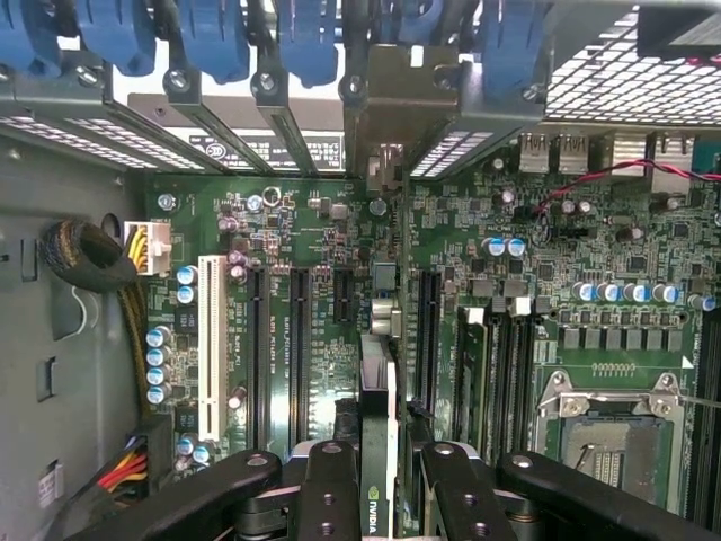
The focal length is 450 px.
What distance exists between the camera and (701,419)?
0.731 ft

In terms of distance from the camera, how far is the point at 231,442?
0.708ft

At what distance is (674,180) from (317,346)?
0.173 metres

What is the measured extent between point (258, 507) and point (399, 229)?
144 mm

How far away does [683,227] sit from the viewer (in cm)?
21.6

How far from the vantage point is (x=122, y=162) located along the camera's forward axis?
0.178 meters

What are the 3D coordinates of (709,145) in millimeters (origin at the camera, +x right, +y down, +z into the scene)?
(163, -61, 205)

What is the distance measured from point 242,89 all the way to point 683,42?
8.9 centimetres

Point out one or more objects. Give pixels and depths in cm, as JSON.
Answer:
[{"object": "gpu", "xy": [380, 452], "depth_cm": 13.0}, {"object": "motherboard", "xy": [305, 283], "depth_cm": 21.3}, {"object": "empty processor socket", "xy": [614, 433], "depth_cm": 22.1}]

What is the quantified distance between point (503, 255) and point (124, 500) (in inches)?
7.87

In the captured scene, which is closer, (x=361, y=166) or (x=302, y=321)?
(x=361, y=166)

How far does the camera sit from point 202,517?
0.270ft

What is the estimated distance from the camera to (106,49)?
91mm

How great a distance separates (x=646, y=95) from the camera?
0.145 m

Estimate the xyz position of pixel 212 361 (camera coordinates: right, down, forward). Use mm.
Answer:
(-68, 40, 205)

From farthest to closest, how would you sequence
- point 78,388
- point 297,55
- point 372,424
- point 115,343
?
point 115,343 → point 78,388 → point 372,424 → point 297,55

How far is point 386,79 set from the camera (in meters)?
0.103

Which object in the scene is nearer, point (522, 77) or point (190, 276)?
point (522, 77)
